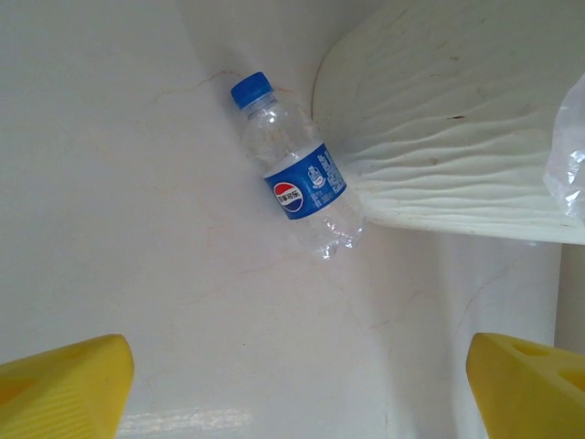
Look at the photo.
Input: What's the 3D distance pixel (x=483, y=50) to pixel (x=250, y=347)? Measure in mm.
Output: 268
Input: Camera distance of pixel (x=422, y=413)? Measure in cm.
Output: 43.0
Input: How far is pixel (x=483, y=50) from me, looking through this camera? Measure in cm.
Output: 19.6
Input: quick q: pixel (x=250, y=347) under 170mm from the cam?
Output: no
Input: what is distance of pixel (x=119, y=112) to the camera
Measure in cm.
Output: 25.0
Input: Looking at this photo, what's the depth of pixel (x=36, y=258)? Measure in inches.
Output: 8.7
